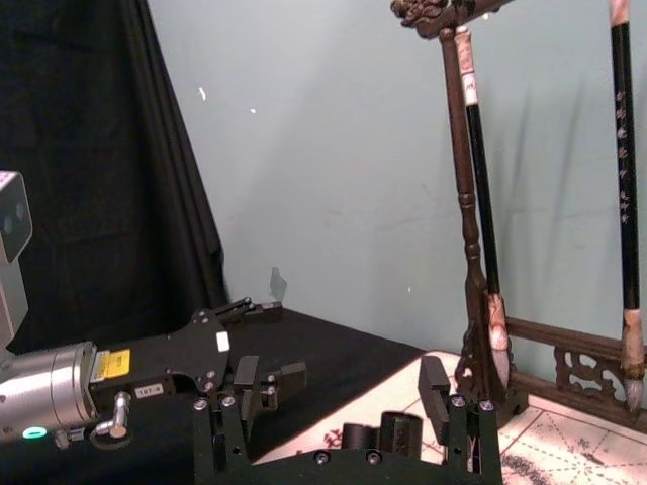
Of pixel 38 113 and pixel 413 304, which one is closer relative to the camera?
pixel 413 304

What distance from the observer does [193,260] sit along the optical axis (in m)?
0.89

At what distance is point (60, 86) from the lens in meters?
0.76

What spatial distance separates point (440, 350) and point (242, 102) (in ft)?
1.74

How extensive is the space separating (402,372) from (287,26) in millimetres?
497

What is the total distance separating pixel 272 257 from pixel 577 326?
20.84 inches

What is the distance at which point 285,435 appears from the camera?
0.40 meters

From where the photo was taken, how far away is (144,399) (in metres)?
0.28

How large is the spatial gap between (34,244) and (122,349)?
0.58 m

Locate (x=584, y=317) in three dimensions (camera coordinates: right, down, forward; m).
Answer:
(0.241, 0.069, 0.361)

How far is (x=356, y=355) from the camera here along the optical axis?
532mm

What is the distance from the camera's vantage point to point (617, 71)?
20.6 centimetres

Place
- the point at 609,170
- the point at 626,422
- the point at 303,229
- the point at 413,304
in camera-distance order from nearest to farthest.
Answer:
the point at 626,422 < the point at 609,170 < the point at 413,304 < the point at 303,229

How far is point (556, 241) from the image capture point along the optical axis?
0.36 metres

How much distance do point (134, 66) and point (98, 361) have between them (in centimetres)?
75.5

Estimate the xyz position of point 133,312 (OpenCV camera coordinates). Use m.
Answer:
(-0.403, 0.151, 0.853)

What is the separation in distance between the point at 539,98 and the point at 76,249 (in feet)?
2.66

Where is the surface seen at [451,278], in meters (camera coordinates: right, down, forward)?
(0.152, 0.042, 0.465)

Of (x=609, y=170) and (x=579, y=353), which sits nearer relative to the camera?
(x=579, y=353)

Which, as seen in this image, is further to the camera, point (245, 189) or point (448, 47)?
point (245, 189)

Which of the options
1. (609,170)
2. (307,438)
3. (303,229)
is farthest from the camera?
(303,229)

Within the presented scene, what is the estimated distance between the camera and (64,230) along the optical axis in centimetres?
76.3

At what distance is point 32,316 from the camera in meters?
0.73
